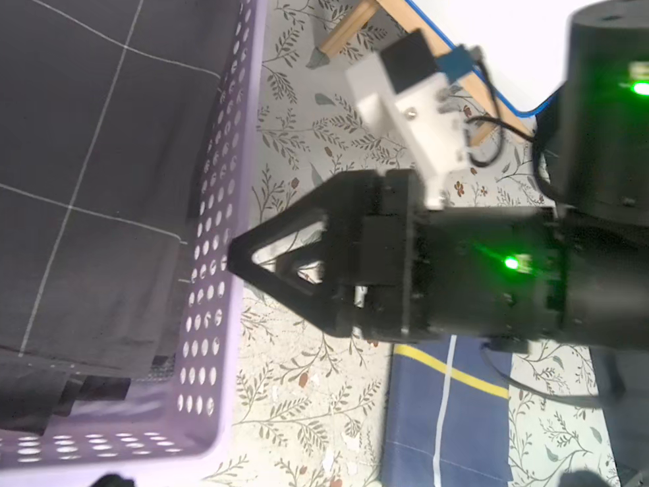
the spot at (407, 377) depth - 39 cm
the spot at (192, 165) camera range - 28 cm
farther object (the spot at (102, 236) | the spot at (402, 267)) - the spot at (102, 236)
measured depth of the spot at (321, 304) - 18 cm
the spot at (242, 37) vs the spot at (306, 354) nearer - the spot at (242, 37)
distance between the spot at (402, 267) and the spot at (407, 377) - 25 cm
